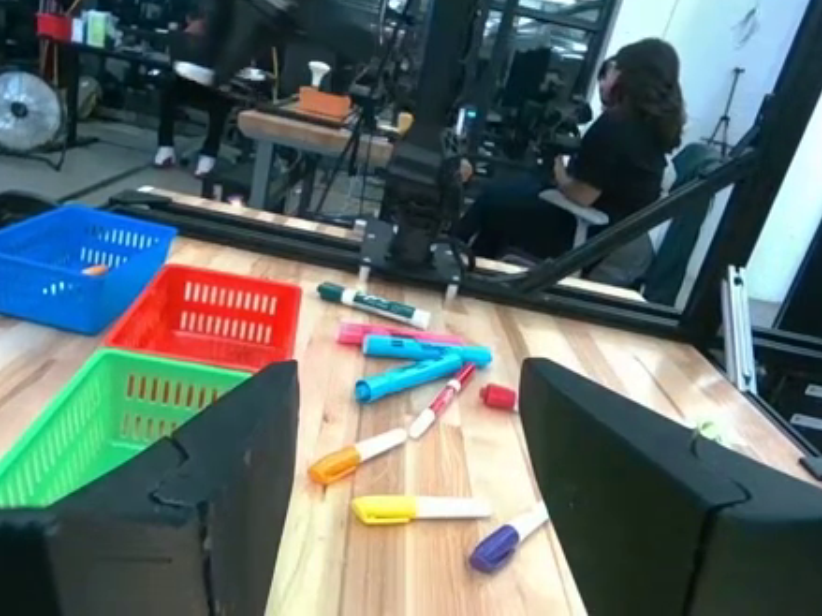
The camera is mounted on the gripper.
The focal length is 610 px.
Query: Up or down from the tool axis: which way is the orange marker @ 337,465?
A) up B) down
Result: B
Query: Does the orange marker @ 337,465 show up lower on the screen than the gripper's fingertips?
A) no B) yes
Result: B
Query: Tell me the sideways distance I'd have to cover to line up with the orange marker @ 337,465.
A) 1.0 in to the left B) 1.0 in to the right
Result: A
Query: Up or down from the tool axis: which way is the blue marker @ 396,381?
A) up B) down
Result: B
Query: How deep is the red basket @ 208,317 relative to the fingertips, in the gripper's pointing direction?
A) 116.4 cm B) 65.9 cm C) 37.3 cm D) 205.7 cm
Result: C
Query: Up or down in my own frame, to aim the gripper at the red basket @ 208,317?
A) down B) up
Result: A
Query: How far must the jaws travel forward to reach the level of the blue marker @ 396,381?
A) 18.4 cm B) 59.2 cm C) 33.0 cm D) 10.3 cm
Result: C
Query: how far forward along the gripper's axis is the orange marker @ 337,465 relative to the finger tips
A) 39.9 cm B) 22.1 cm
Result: B
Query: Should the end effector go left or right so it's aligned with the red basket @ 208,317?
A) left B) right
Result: A
